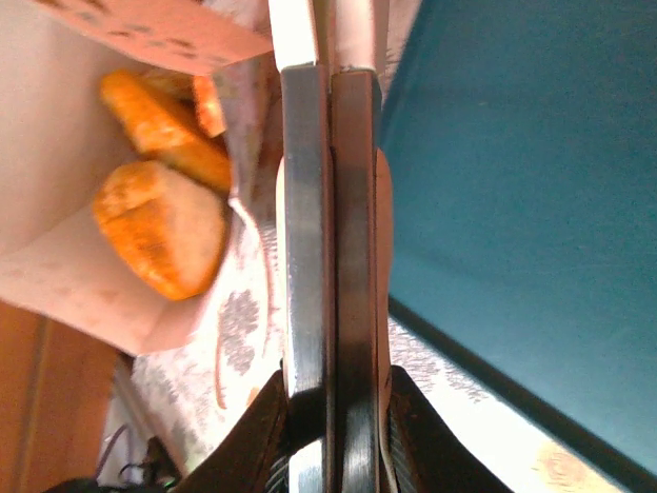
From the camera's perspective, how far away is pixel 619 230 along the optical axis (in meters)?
0.187

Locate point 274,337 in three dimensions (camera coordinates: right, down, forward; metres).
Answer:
(-0.051, 0.086, 0.387)

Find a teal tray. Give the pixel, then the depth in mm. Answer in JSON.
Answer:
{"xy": [526, 152], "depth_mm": 224}

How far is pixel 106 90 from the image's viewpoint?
260 millimetres

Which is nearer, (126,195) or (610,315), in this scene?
(610,315)

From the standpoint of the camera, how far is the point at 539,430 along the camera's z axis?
0.209 meters

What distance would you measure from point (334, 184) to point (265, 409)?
4.4 cm

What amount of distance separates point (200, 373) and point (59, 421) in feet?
1.277

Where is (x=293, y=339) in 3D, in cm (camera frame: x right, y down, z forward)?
(-0.7, 1.8, 7.9)

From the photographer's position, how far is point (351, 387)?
7.9 cm

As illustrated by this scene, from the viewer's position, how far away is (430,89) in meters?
0.277

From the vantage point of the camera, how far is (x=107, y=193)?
266mm

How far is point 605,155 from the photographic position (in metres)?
0.195

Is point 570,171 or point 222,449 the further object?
point 570,171

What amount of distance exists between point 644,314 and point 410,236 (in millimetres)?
135

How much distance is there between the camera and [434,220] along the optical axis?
26.4 centimetres

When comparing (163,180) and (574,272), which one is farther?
(163,180)

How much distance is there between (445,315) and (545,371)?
0.063m
